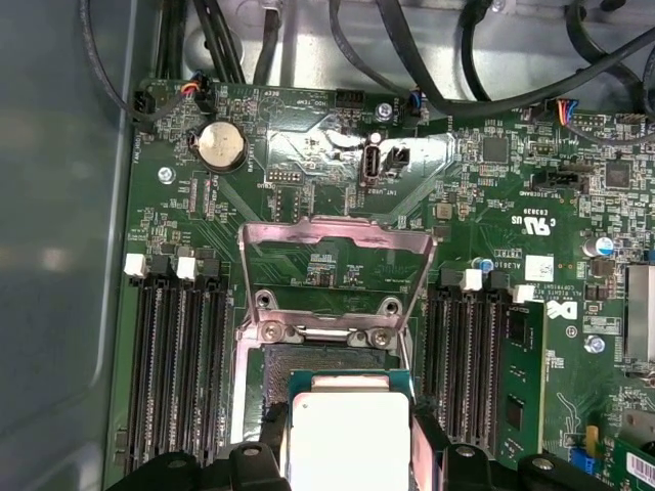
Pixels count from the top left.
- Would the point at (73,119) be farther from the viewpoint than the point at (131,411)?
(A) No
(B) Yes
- A
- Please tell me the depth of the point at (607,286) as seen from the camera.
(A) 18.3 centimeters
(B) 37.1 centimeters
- A
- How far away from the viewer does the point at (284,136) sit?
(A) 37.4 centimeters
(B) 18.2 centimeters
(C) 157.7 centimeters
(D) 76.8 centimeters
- B
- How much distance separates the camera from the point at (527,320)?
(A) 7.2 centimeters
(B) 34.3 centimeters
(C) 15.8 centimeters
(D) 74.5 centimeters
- C
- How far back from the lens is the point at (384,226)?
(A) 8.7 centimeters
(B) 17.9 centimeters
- B
